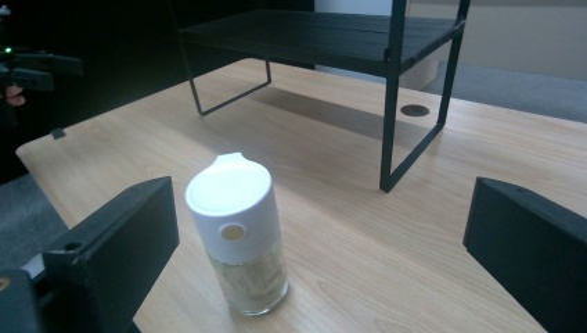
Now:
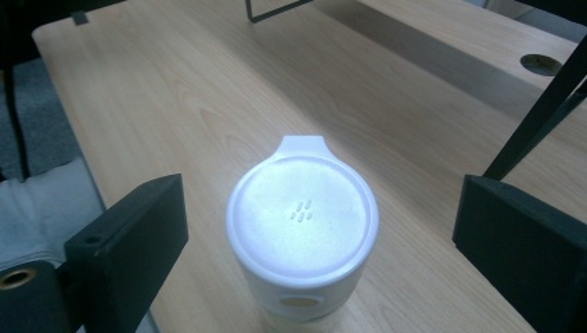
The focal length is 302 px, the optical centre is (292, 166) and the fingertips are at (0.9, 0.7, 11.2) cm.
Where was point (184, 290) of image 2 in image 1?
[164, 306]
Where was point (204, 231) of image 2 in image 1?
[177, 261]
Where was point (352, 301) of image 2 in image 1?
[295, 282]
